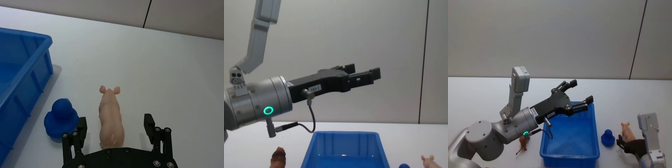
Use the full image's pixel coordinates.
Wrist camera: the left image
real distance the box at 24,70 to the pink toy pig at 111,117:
127 mm
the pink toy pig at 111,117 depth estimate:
174 mm
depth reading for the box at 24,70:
175 mm
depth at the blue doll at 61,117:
177 mm
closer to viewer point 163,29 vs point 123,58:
Point 123,58
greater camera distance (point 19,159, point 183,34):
Point 183,34
